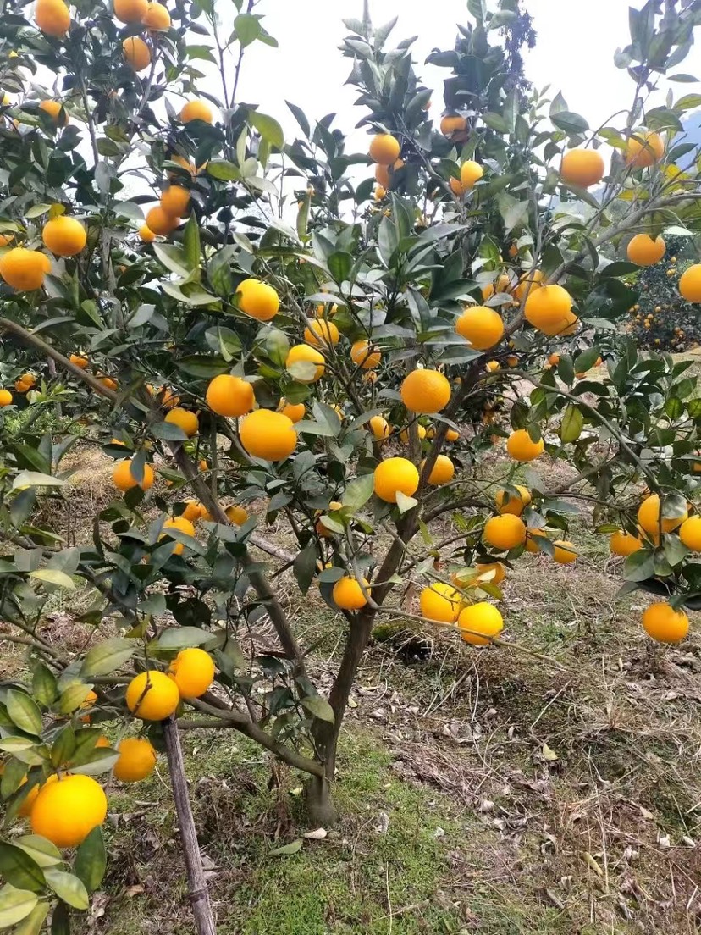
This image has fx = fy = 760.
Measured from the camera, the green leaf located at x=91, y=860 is 72.3cm away.
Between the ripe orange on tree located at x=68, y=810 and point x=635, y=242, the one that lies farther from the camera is point x=635, y=242.
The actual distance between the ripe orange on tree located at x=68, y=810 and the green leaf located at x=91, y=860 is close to 5.2cm.
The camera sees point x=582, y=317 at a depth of 105.1cm.
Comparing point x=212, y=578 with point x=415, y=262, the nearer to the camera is point x=415, y=262.
